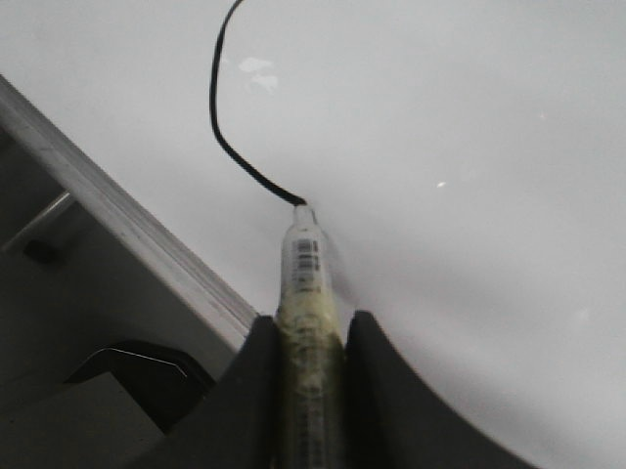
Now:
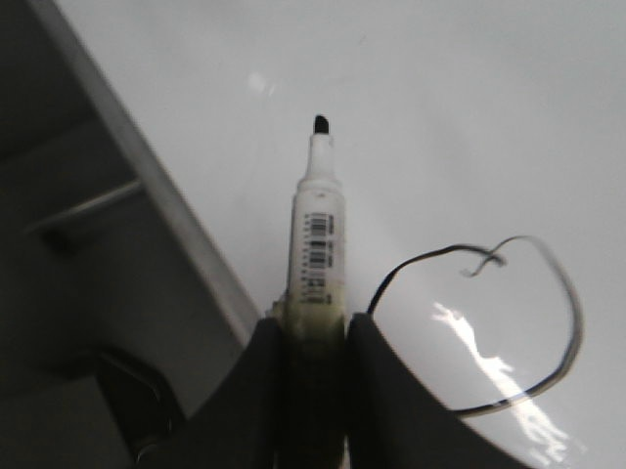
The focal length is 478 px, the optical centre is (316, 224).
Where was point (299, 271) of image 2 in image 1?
moved
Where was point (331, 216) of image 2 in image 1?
moved
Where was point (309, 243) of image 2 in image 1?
moved
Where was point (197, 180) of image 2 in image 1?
out of view
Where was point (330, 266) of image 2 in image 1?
moved
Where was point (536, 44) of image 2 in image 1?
out of view
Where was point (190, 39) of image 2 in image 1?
out of view
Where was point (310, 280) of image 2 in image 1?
moved
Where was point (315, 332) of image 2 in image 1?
moved
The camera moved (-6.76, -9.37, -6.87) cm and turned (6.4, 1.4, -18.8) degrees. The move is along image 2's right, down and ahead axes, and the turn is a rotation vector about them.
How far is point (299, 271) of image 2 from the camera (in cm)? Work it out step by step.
Match in image 1: it moved, so can't triangulate
Depth by eye: about 11.0 cm
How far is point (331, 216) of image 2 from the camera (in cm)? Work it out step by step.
Match in image 1: it moved, so can't triangulate
Depth by eye: about 11.5 cm
